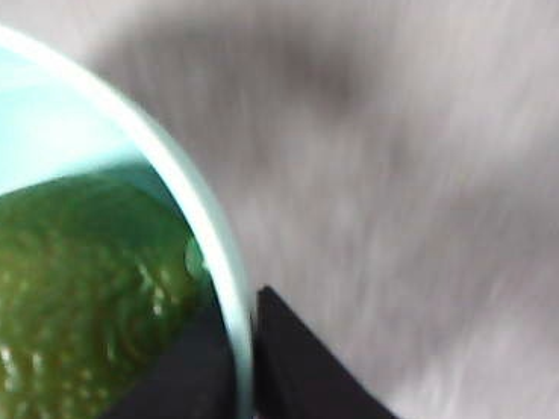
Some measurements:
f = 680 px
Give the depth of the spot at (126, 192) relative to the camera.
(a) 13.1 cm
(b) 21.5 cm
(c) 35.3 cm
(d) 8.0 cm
(a)
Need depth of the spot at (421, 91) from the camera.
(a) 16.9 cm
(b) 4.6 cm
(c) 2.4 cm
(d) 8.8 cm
(a)
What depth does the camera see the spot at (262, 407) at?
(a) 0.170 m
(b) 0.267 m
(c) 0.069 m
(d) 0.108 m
(d)
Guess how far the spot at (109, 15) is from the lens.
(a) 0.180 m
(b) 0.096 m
(a)
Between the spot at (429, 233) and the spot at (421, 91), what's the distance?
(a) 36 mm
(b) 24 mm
(a)
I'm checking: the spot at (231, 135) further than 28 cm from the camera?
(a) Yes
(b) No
(b)
